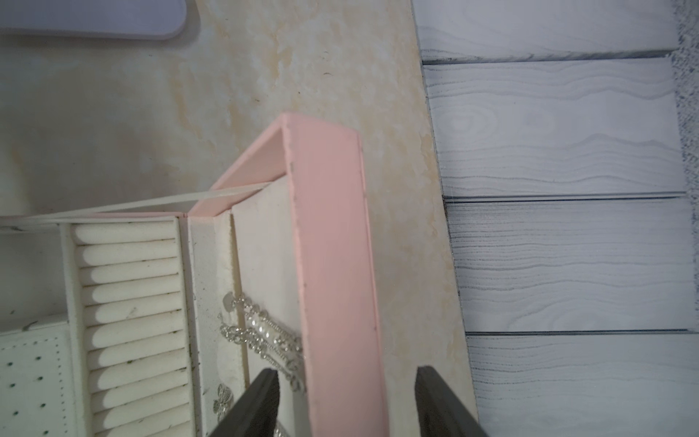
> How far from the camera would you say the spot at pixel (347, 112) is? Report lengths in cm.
26.7
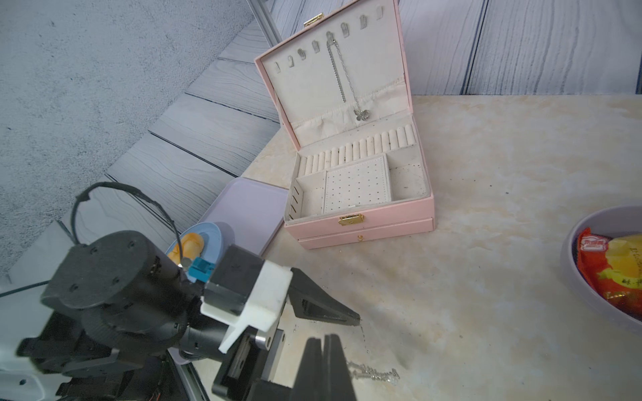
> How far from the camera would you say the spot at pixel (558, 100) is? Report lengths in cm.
36.0
